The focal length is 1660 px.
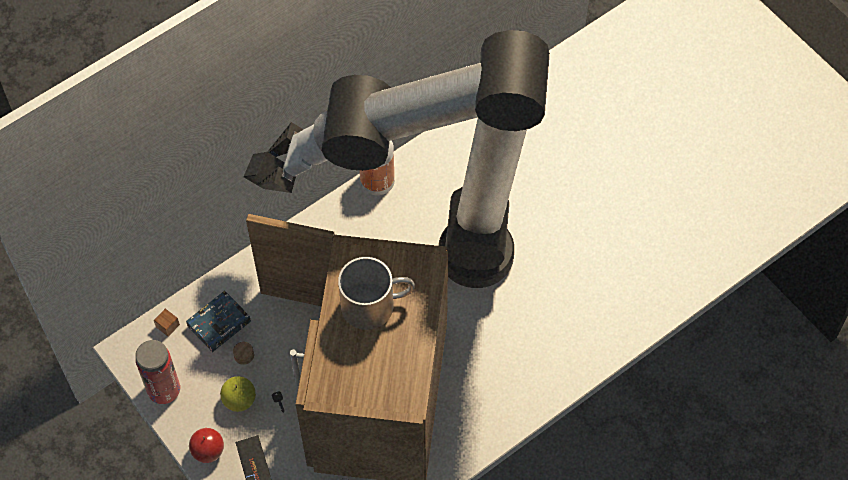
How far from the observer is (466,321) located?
306.6cm

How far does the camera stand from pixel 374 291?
9.113 ft

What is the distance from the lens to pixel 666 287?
10.164 feet

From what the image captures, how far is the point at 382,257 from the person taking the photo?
2813 mm

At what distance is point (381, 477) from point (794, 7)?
4.175 ft

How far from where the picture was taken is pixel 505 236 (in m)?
3.02

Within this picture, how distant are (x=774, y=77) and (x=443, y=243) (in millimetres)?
774

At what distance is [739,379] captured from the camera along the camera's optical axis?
3948 mm

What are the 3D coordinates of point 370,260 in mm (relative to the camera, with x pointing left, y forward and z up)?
(87, 2713, -33)

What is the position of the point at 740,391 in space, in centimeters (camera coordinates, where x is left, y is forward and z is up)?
(-74.9, 393.3, -35.9)

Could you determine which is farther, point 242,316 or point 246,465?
point 242,316

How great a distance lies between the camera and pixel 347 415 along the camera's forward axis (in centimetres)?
267.6

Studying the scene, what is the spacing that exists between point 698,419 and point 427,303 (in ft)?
4.38

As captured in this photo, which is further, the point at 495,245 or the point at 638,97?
the point at 638,97

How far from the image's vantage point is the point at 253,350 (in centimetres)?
302.4

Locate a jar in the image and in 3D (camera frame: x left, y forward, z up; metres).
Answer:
(157, 372), at (0.461, 2.871, -0.229)

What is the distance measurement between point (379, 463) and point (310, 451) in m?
0.12

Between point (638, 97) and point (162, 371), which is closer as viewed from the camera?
point (162, 371)

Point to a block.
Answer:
[261,166]
